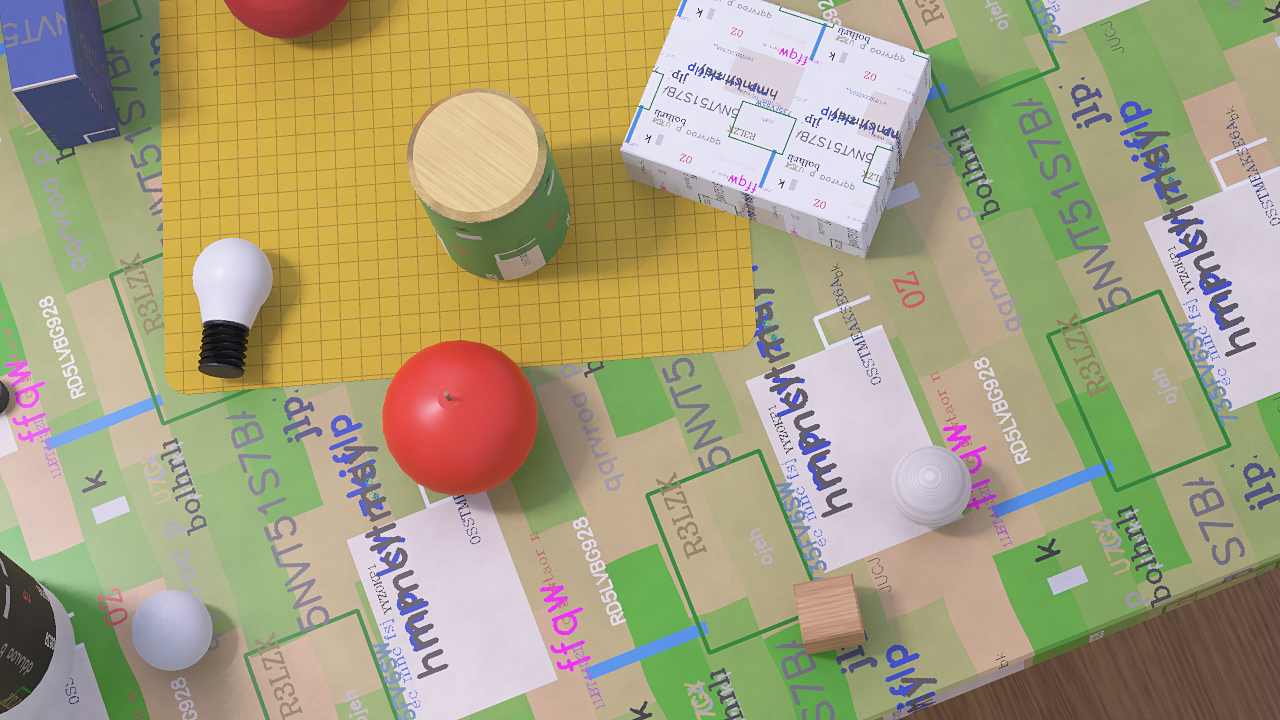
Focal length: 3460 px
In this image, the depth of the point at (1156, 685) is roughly 8.0 ft.
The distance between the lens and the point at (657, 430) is 6.1 ft.
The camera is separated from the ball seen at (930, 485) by 5.9 ft.
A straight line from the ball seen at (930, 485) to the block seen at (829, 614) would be 0.3 ft long.
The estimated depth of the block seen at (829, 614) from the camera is 5.9 ft.
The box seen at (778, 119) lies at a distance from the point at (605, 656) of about 1.0 ft.
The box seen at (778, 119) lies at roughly 6.1 ft from the camera.
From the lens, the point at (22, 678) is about 5.9 ft away.
